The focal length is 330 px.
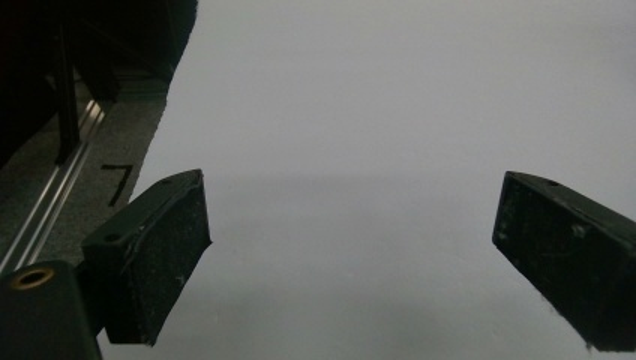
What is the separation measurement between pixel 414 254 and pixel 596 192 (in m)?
0.11

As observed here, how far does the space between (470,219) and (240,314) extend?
11.6 centimetres

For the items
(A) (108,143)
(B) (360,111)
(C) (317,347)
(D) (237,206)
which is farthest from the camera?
(A) (108,143)

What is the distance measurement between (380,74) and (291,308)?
0.18 meters

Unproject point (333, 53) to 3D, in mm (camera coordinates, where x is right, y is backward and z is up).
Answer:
(12, -257, 100)

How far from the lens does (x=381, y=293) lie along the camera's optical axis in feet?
0.45

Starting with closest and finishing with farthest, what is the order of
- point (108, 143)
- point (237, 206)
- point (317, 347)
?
point (317, 347), point (237, 206), point (108, 143)

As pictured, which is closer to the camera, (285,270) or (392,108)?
(285,270)

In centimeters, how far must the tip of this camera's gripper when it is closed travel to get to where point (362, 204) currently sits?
5.5

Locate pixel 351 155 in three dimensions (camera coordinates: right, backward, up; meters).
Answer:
(0.019, -0.188, 0.014)

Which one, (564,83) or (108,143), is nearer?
(564,83)

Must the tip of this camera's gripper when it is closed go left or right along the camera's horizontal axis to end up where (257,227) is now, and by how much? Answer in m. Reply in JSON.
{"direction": "left", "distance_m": 0.039}

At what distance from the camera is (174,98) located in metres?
0.22

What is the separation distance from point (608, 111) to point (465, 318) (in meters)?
0.19

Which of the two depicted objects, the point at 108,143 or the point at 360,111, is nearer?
the point at 360,111

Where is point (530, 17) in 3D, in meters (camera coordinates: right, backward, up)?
(0.197, -0.300, 0.152)

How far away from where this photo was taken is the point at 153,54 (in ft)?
2.53

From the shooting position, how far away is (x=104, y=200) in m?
0.65

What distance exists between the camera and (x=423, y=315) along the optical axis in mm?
130

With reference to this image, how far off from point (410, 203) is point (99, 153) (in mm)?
793

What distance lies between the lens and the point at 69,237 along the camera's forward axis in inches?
23.29

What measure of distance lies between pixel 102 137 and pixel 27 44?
10.06 inches

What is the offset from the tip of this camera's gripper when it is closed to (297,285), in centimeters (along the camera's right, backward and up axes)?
(-1.8, -2.5, -3.7)

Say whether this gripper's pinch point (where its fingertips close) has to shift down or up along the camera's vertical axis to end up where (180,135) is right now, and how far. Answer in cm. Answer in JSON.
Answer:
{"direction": "up", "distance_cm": 3.5}

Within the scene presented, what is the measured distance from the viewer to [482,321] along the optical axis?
129 millimetres

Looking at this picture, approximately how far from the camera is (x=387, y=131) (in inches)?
7.93

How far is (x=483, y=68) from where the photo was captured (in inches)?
9.71
